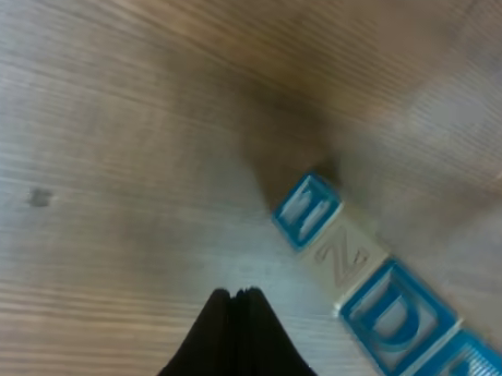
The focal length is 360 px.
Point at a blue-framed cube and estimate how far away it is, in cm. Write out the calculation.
Pixel: (399, 320)
Endpoints: (367, 350), (428, 288)
Span in the image = √((428 − 367)² + (350 − 288)²) = 87 px
Real span ≈ 3.1 cm
Distance = focal length × real span / span in the image = 360 × 3.1 / 87 = 12.8 cm
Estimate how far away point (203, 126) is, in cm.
14.5
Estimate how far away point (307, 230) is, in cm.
15.7
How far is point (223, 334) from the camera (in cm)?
6.9
